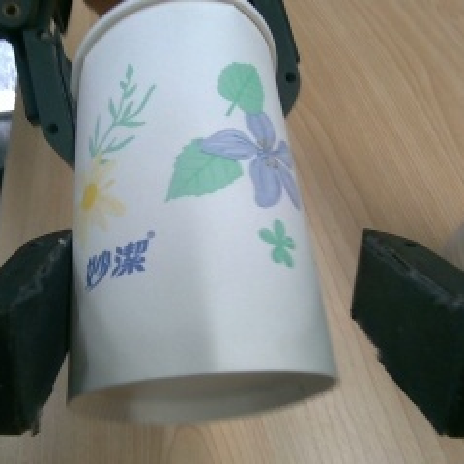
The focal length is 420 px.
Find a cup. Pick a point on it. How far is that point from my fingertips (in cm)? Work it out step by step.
Where the fingertips would meet: at (212, 256), depth ≈ 11.2 cm
Cup: at (196, 223), depth ≈ 7.7 cm
Ahead = object depth - fingertip depth = 7.7 - 11.2 = -3.5 cm
Right of the fingertips ≈ -0.6 cm
Down from the fingertips ≈ -0.8 cm
Straight-line distance = sqrt(ahead^2 + right^2 + down^2) = sqrt((-3.5)^2 + (-0.6)^2 + (-0.8)^2) = 3.6 cm
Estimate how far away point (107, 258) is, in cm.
8.2
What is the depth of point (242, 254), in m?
0.09
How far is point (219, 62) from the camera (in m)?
0.09
